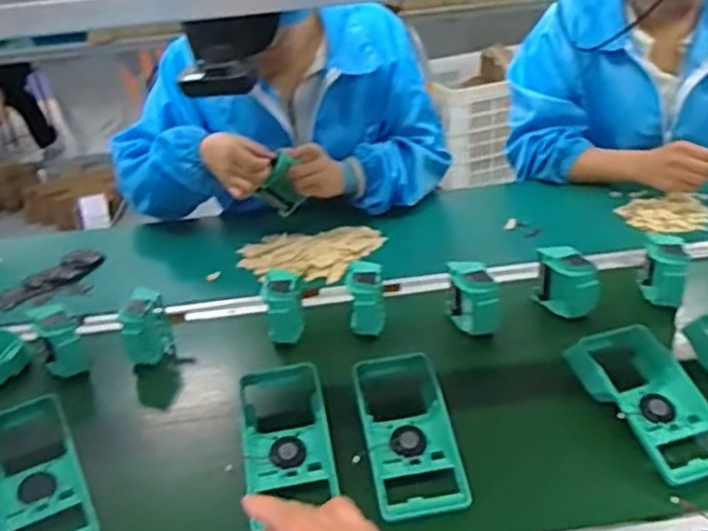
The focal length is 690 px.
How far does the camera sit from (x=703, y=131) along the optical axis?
1.222 meters

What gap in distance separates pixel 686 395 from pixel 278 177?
643 millimetres

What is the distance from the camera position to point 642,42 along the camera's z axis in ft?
3.934

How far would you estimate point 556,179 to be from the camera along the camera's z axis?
1242mm

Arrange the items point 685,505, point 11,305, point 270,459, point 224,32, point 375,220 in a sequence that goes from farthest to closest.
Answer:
point 375,220 > point 11,305 > point 224,32 > point 270,459 > point 685,505

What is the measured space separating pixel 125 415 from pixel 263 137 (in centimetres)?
55.4

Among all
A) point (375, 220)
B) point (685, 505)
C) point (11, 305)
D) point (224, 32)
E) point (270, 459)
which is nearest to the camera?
point (685, 505)

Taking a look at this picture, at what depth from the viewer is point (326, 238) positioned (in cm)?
109.3

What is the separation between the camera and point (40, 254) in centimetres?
122.2

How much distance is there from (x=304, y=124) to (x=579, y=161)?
487mm

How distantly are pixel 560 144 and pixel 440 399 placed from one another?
0.698m

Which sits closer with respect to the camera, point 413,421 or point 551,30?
point 413,421

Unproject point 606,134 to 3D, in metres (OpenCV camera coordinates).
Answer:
(0.453, -0.234, 1.235)

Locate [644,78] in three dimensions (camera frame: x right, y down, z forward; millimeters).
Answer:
(497, -320, 1181)

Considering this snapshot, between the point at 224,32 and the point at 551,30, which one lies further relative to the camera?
the point at 551,30

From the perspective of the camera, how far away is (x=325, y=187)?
3.578 ft

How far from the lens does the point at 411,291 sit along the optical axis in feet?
2.962

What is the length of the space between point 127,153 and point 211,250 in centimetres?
23.5

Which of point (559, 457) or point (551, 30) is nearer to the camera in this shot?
point (559, 457)

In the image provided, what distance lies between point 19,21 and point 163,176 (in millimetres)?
765

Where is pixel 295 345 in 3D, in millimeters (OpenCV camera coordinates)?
(-72, 100, 870)

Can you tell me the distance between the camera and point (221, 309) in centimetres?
92.9

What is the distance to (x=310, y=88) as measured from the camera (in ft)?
3.675
